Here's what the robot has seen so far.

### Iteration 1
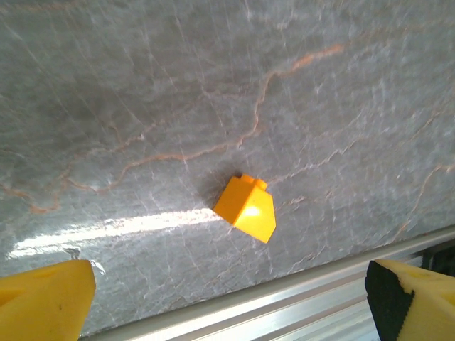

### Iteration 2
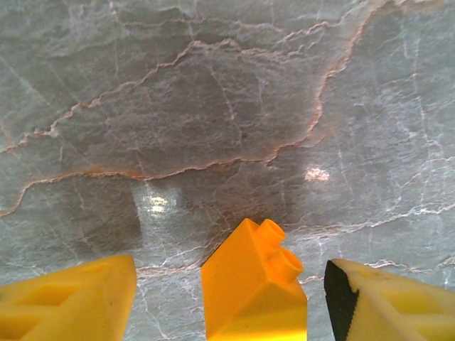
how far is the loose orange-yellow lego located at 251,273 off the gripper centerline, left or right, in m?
0.007 metres right
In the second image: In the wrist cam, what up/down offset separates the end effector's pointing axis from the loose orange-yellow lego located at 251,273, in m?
0.009 metres up
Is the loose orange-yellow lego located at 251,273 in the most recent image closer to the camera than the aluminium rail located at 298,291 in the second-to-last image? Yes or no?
Yes
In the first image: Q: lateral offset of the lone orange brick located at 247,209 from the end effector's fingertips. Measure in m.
0.012 metres right
